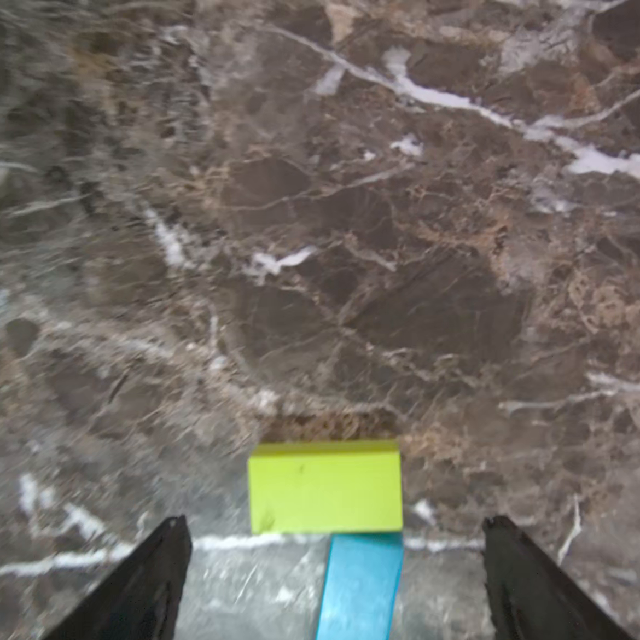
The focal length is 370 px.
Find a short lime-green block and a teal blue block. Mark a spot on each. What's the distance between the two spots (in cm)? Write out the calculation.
Short lime-green block: at (321, 486), depth: about 14.6 cm
Teal blue block: at (364, 566), depth: about 14.6 cm
Gap in the image plane: about 3.4 cm
Depth gap = 14.6 - 14.6 = 0.0 cm
Straight-line distance = sqrt(gap in the image plane^2 + depth gap^2) = sqrt(3.4^2 + 0.0^2) = 3.4 cm
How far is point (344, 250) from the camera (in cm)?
15.7
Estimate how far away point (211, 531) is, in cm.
16.5
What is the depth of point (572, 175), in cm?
15.1
